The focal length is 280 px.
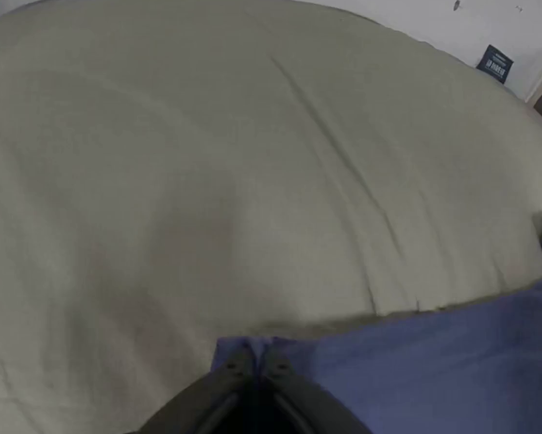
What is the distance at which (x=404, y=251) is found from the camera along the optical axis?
0.598 ft

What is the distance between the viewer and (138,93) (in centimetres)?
22.1

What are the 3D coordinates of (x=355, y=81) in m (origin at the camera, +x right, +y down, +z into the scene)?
(0.109, -0.175, 0.320)

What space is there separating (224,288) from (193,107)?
16.0cm

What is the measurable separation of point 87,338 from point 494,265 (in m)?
0.317

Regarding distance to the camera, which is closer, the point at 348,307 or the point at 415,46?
the point at 348,307

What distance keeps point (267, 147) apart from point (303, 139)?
0.034m

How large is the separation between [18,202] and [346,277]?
0.754 ft

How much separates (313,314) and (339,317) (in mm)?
16

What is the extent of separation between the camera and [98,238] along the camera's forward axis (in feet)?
0.466

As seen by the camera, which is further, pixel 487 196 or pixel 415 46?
pixel 415 46

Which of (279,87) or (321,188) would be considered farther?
(279,87)

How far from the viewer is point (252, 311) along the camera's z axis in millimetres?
140

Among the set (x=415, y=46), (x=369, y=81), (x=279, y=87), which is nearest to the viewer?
(x=279, y=87)

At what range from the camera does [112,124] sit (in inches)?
7.62

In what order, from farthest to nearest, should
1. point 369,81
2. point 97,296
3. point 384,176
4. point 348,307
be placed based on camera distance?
point 369,81, point 384,176, point 348,307, point 97,296

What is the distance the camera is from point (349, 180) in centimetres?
20.8

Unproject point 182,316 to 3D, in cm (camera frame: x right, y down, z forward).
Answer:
(-4.5, 5.1, 13.1)

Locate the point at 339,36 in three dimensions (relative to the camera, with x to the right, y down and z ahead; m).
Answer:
(0.131, -0.344, 0.445)

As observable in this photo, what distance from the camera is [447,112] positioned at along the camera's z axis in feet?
1.170

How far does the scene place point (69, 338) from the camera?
0.109 metres

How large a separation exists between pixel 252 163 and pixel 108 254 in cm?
11.5

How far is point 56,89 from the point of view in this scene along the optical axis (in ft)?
0.694
